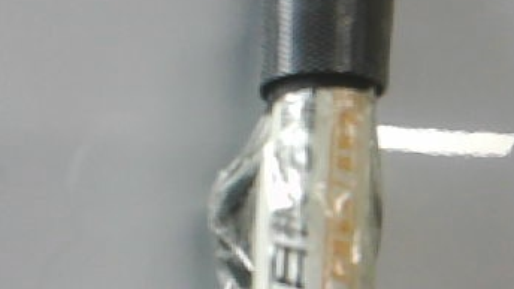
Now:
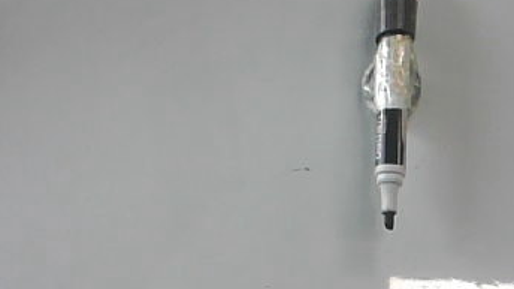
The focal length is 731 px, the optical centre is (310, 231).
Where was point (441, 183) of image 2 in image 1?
out of view
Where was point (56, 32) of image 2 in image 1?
out of view
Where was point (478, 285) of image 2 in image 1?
out of view
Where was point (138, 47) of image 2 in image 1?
out of view
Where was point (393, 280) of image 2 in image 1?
out of view
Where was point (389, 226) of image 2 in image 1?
out of view
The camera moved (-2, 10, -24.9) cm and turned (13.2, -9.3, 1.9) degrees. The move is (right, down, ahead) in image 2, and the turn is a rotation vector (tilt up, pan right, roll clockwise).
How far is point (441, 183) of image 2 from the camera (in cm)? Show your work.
In image 1: out of view, so can't triangulate
Estimated depth ≈ 37.6 cm
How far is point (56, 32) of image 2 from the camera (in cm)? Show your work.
In image 1: out of view, so can't triangulate
Estimated depth ≈ 39.9 cm
